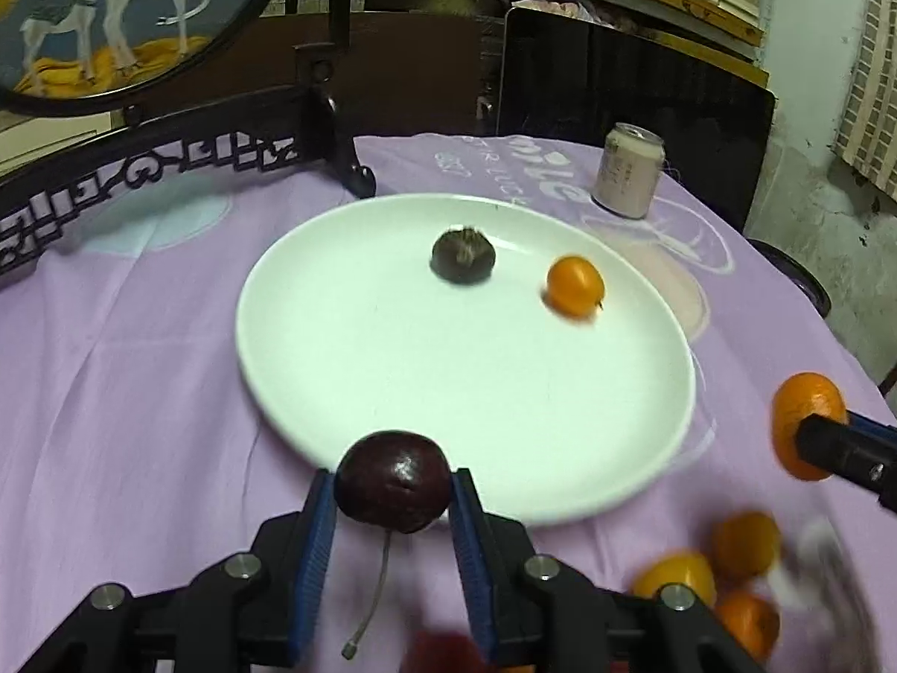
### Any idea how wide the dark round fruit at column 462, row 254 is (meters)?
0.042 meters

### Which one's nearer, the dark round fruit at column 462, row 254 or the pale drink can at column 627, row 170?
The dark round fruit

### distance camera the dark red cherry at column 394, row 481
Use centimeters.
11.0 centimeters

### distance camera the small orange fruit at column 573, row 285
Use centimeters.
26.6 centimeters

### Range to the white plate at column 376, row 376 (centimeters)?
23.9 centimeters

